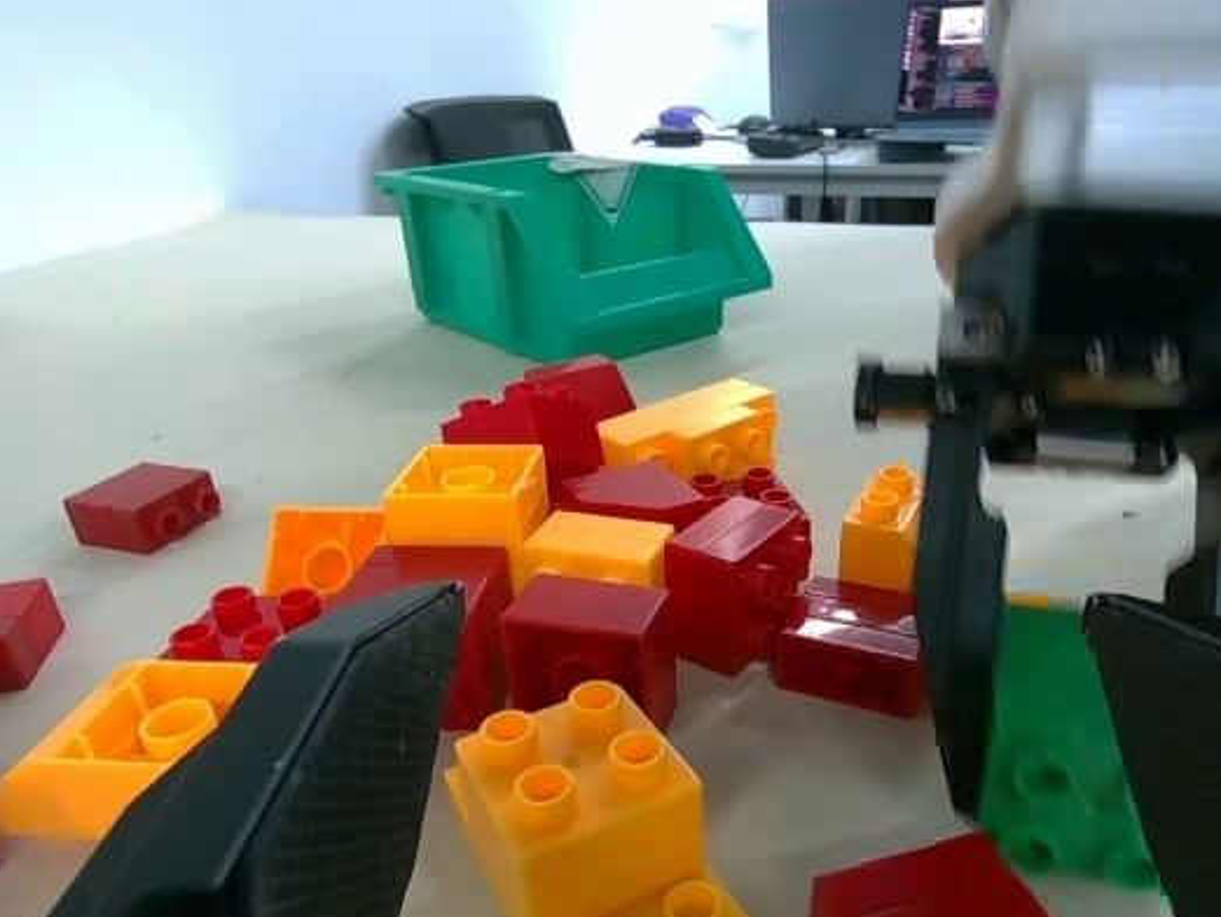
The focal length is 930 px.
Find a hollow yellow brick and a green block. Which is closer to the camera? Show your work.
Hollow yellow brick: pixel (880, 529), depth: about 21.4 cm
Green block: pixel (1056, 798), depth: about 14.3 cm
Compare the depths: 14.3 < 21.4
Closer to the camera: green block
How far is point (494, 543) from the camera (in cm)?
20.3
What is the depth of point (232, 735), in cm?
6.5
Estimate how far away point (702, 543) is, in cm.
19.7
